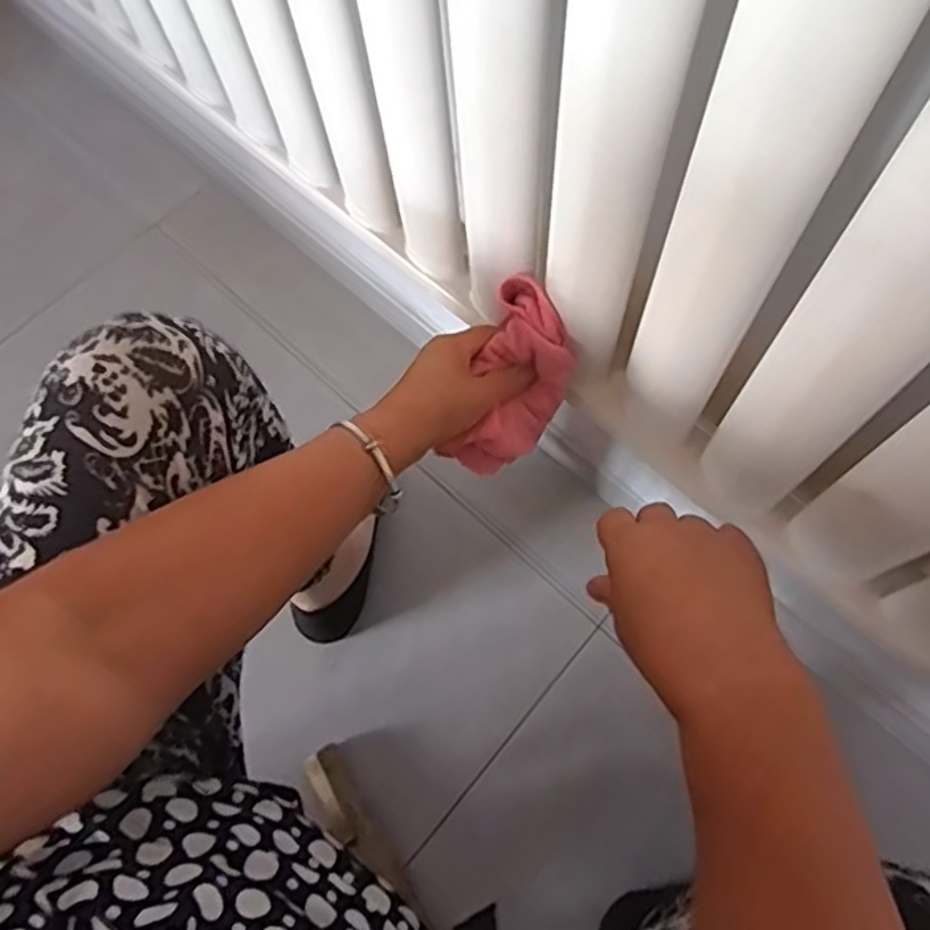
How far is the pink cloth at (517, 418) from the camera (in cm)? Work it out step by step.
Edge pixels: (539, 282), (466, 469)
True size ~ 14.0 cm
Size in pixels = sqrt((539 - 466)**2 + (469 - 282)**2) = 201 px
Focal length ~ 740 px
Distance = focal length * true size / size in pixels = 740 * 14.0 / 201 = 51.5 cm
